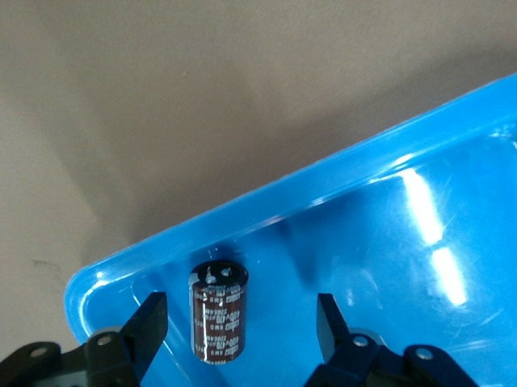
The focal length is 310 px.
What's the horizontal offset of the dark brown capacitor from the tool tip in this view? 1.0 centimetres to the left.
Range to the dark brown capacitor? 15.1 centimetres.
